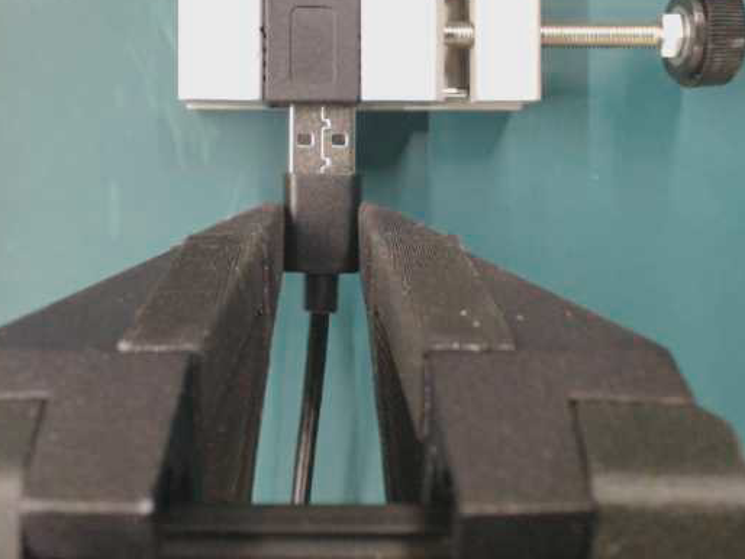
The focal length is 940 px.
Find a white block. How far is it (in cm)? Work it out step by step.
Location: (221, 2)
Edge pixels: (179, 28), (260, 28)
Size in the image = 260 - 179 = 81 px
Actual size: about 1.4 cm
Depth = focal length * actual size / size in the image = 940 * 1.4 / 81 = 16.2 cm
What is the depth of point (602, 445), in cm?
7.2
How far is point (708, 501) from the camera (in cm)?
6.7
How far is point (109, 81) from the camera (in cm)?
18.2
